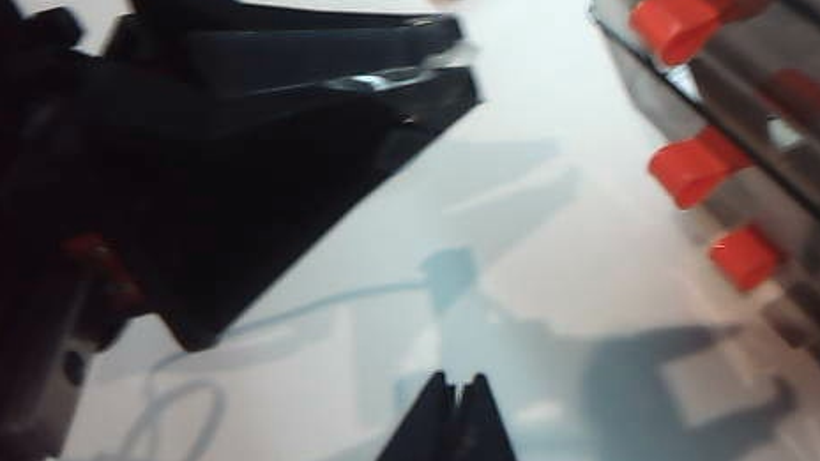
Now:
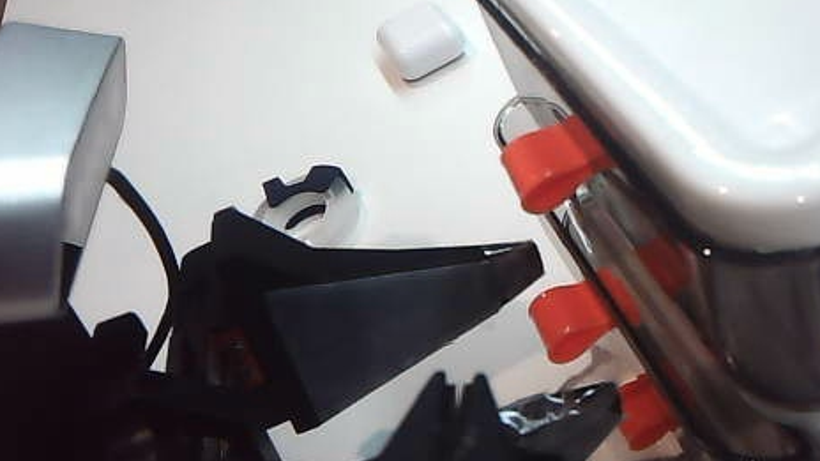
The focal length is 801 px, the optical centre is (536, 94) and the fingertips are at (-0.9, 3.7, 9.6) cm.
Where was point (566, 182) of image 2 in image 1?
[695, 36]
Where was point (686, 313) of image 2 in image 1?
out of view
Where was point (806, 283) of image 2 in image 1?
out of view
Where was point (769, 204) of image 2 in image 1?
out of view
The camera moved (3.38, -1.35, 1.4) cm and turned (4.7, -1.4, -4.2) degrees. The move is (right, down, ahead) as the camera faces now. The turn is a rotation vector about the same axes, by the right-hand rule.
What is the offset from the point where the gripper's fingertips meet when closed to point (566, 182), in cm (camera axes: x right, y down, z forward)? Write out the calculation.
In image 1: (695, 36)
Lens distortion: small
Corrected for the turn = (695, 36) rotated by (-4.7, 1.4, 4.2) degrees = (717, 114)
Disparity in x = 717 − 566 = 151 px
Pixels from centre = 717 − 536 = 181 px
Depth = (focal length × move right − pixels from centre × move ahead) / disparity = (801 × 3.38 − 181 × 1.4) / 151 = (2707.38 − 253.4) / 151 = 2453.98 / 151 = 16.3 cm
Right of the camera = (x − centre x) × depth / focal length = (566 − 536) × 16.3 / 801 = 0.6 cm
Down from the camera = (y − centre y) × depth / focal length = (182 − 94) × 16.3 / 801 = 1.8 cm
Offset = (right, down, depth) − fingertips = (0.6, 1.8, 16.3) − (-0.9, 3.7, 9.6) = (1.5, -1.9, 6.7) cm
Between the fingers? no
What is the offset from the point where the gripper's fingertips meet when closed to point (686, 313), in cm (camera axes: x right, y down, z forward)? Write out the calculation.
In image 1: out of view, so can't triangulate
Depth by eye ≈ 15.1 cm
Right of the camera = (x − centre x) × depth / focal length = (686 − 536) × 15.1 / 801 = 2.8 cm
Down from the camera = (y − centre y) × depth / focal length = (313 − 94) × 15.1 / 801 = 4.1 cm
Offset = (right, down, depth) − fingertips = (2.8, 4.1, 15.1) − (-0.9, 3.7, 9.6) = (3.7, 0.4, 5.5) cm
Between the fingers? no
